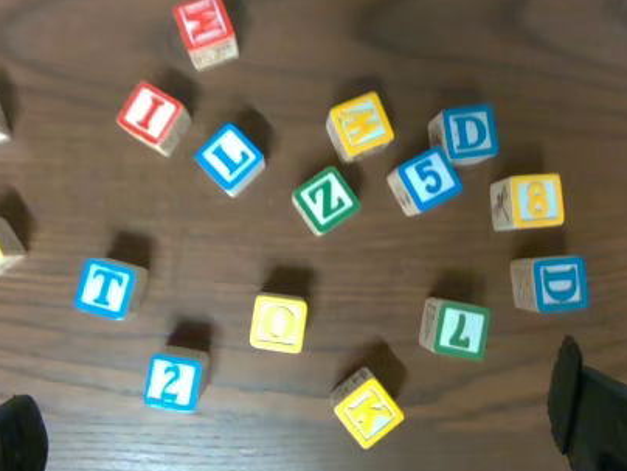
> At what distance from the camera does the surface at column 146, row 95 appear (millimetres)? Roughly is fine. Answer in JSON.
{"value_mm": 289}
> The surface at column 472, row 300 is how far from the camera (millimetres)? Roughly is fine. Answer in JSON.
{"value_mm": 331}
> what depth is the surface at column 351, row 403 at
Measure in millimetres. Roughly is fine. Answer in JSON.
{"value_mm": 291}
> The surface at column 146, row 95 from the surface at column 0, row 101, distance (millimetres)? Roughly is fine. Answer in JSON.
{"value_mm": 107}
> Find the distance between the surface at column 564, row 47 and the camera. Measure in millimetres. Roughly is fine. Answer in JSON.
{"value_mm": 344}
